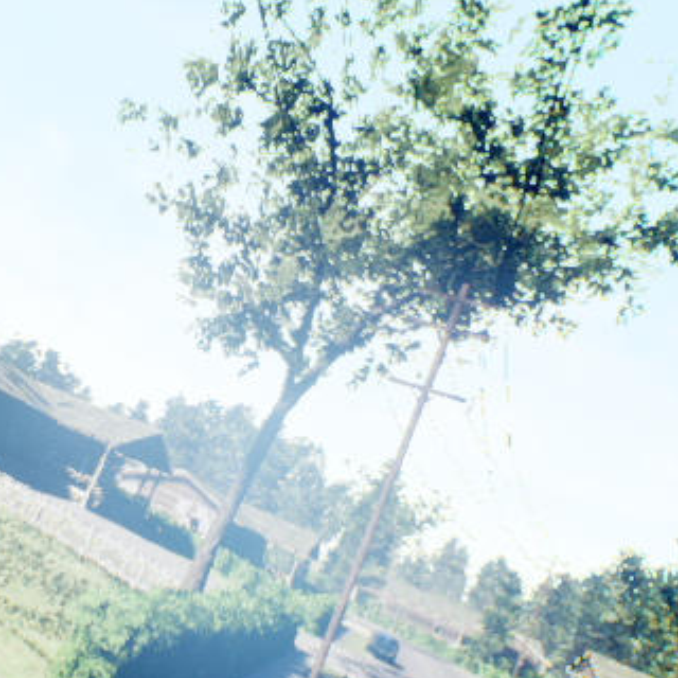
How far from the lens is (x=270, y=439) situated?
898 inches

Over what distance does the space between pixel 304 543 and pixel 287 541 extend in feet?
6.16

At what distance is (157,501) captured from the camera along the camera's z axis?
178 ft

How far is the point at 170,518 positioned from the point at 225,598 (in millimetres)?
35361

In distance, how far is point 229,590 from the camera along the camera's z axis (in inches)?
748

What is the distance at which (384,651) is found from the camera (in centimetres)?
4305

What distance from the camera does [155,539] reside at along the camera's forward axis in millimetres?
45468

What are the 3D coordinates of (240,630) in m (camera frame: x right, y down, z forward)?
(-2.62, 7.65, 16.84)

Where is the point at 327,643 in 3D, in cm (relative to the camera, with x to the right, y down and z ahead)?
(-36, 728, 1569)

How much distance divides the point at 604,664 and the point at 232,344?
53968mm

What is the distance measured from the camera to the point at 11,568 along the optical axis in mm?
17180

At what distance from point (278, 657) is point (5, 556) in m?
11.7

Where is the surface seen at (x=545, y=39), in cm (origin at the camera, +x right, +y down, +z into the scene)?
(440, -665, 1737)

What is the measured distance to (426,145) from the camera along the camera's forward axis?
814 inches

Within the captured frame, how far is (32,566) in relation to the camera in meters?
18.6

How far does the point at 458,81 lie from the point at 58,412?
33.3 m

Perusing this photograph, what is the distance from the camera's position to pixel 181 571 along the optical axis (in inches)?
1378

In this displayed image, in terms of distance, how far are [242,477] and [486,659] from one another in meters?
64.2
